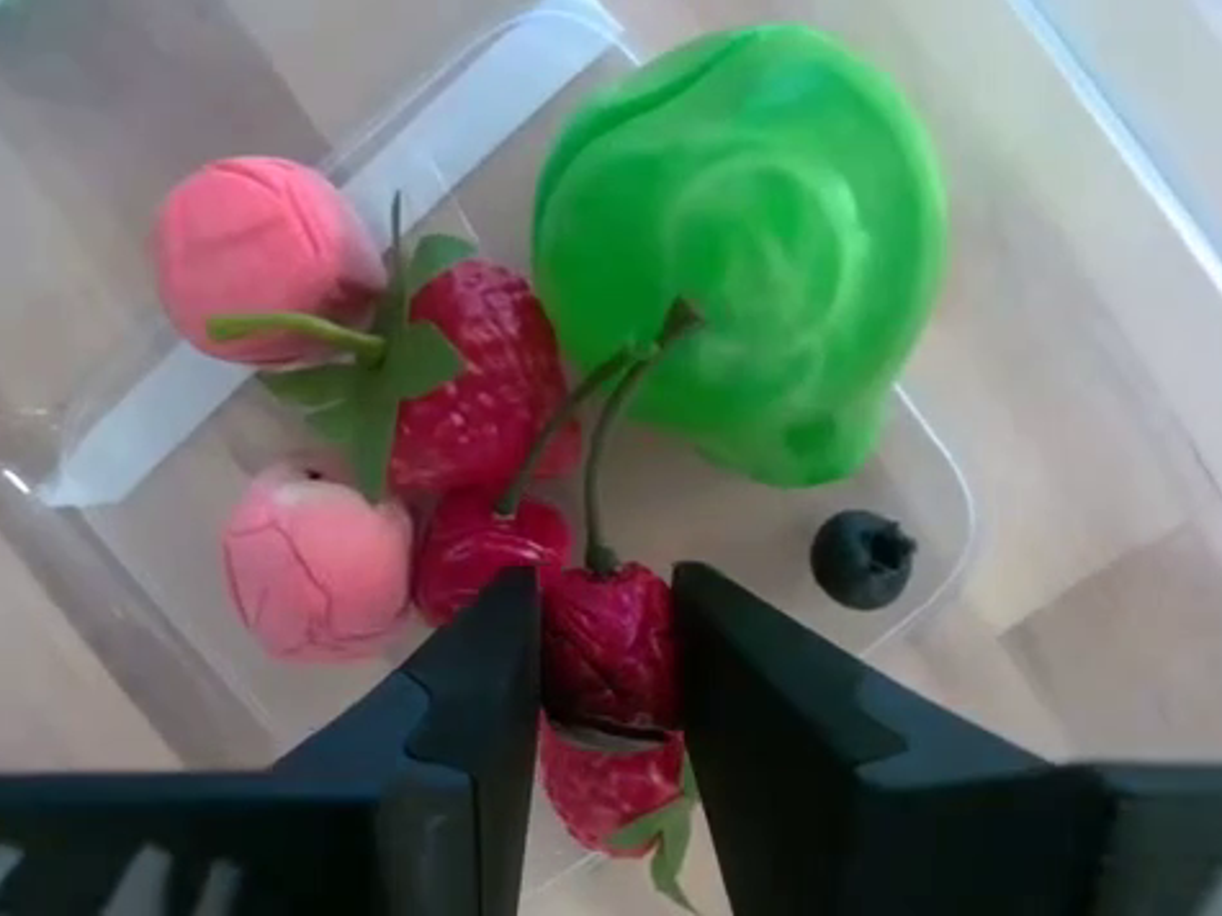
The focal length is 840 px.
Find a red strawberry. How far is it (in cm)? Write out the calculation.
Location: (472, 425)
Edge pixels: (470, 483), (499, 267)
Size in the image = √((499 - 470)² + (483 - 267)²) = 218 px
True size ≈ 2.9 cm
Depth = focal length × true size / size in the image = 840 × 2.9 / 218 = 11.2 cm
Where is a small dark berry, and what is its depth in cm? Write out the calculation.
Location: (860, 546)
Edge pixels: (845, 606), (875, 515)
Size in the image = √((875 - 845)² + (606 - 515)²) = 96 px
True size ≈ 1.5 cm
Depth = focal length × true size / size in the image = 840 × 1.5 / 96 = 13.1 cm
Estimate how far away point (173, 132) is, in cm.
13.1
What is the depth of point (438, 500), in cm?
12.0
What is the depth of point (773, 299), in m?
0.084
